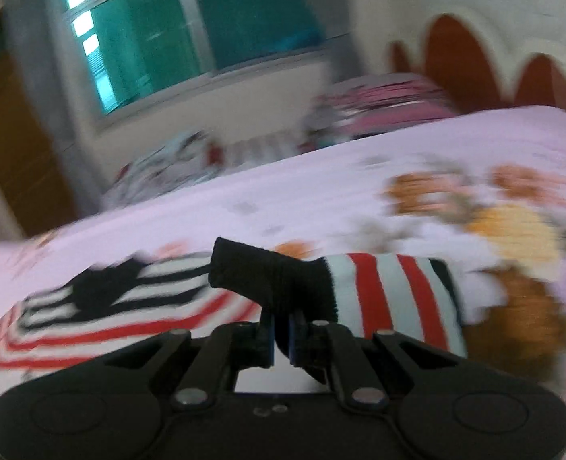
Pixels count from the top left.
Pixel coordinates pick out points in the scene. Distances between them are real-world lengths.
distance the point at x=470, y=218 to the point at x=345, y=230: 15.6 cm
depth at the point at x=509, y=130: 45.1 cm
depth to the point at x=354, y=86: 106.9 cm
